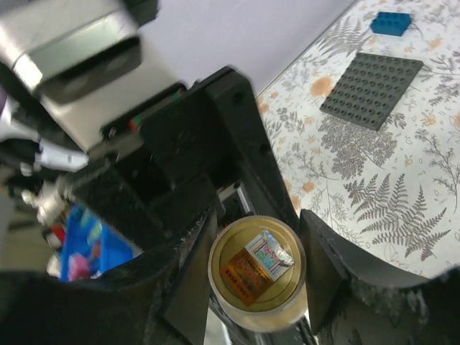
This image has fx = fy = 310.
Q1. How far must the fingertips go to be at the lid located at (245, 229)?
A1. 21 millimetres in a straight line.

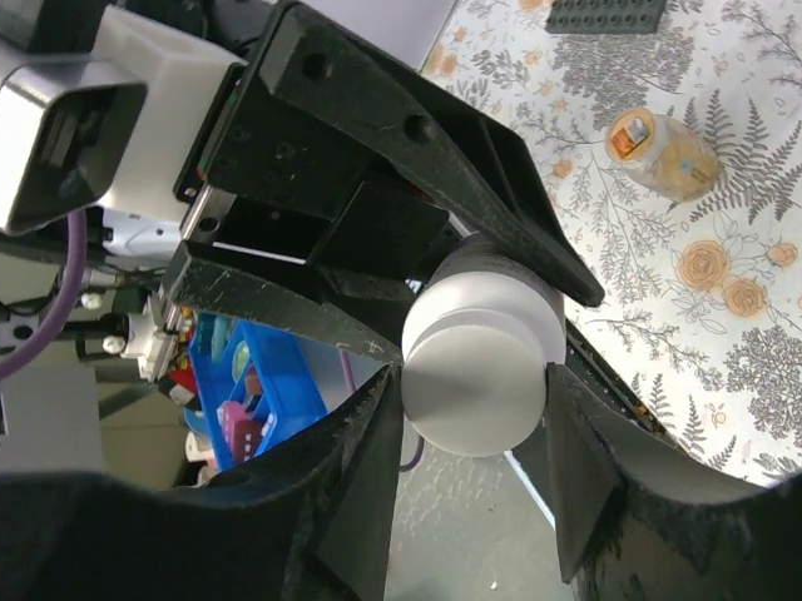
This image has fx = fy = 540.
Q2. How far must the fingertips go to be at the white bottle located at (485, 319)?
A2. 18 millimetres in a straight line.

